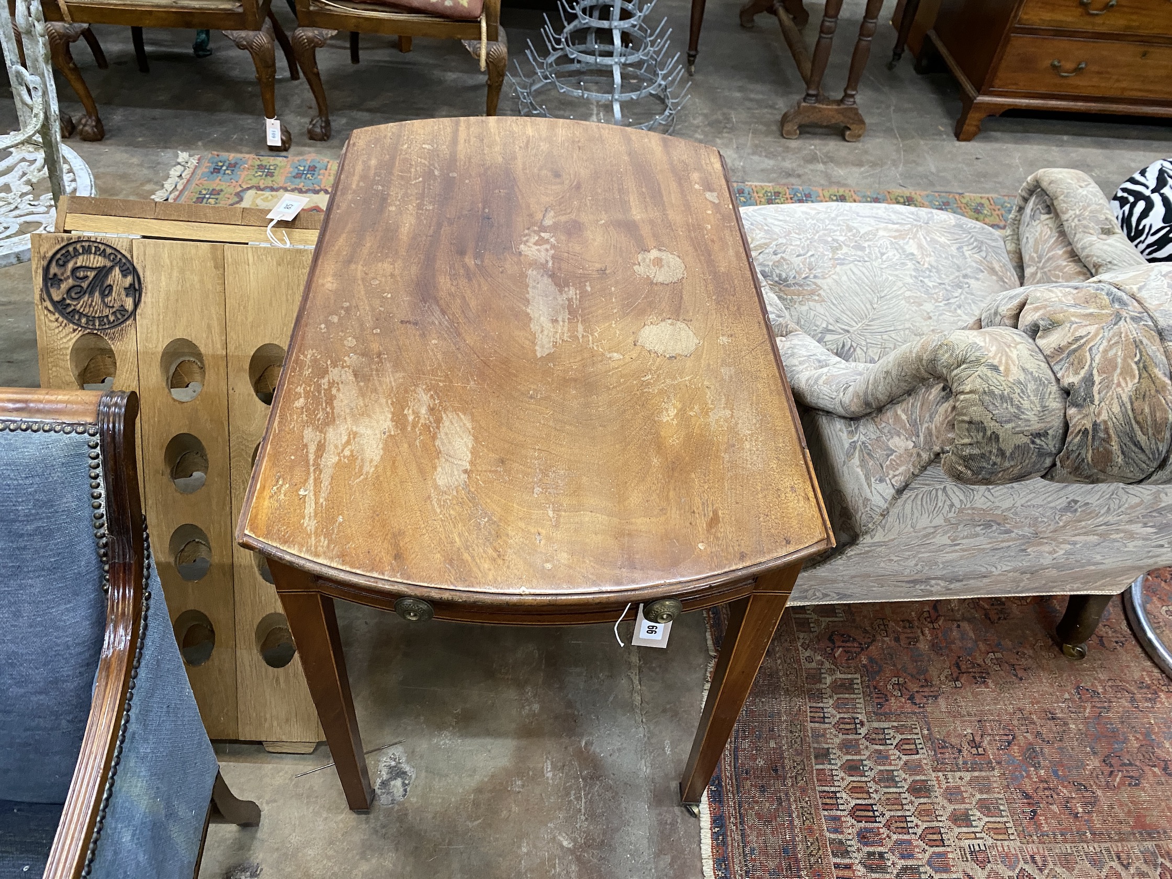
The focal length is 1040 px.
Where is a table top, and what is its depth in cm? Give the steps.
Position in the image: (532, 375)
Edge pixels: (289, 352), (790, 403)
Size in the image = sqrt((790 - 289)^2 + (403 - 352)^2) = 504 px
Physical size ≈ 52.0 cm
Distance = focal length * physical size / size in the image = 1040 * 52.0 / 504 = 107.3 cm
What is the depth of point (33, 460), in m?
0.842
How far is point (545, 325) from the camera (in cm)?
113.0
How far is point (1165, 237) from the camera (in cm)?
143.8
